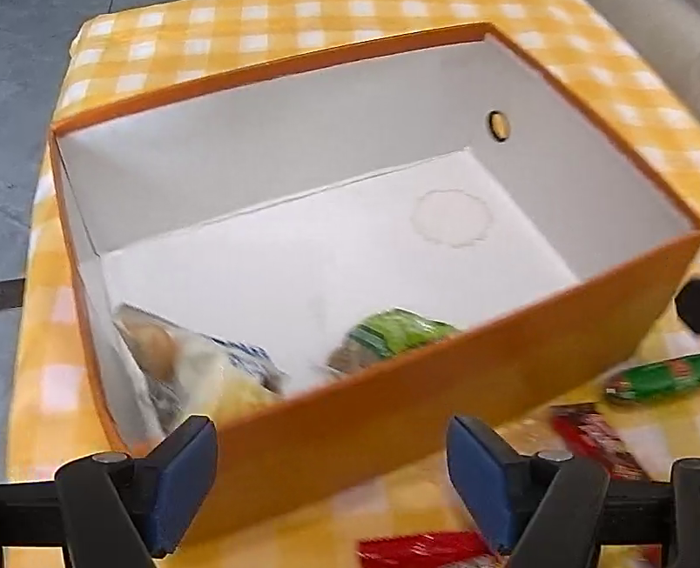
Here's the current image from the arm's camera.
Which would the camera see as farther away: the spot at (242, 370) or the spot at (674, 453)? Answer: the spot at (674, 453)
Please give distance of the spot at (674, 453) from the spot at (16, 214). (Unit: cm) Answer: ~102.7 centimetres
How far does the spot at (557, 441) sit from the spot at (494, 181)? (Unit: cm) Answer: ~21.0 centimetres
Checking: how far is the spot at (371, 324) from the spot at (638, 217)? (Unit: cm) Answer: ~16.3 centimetres
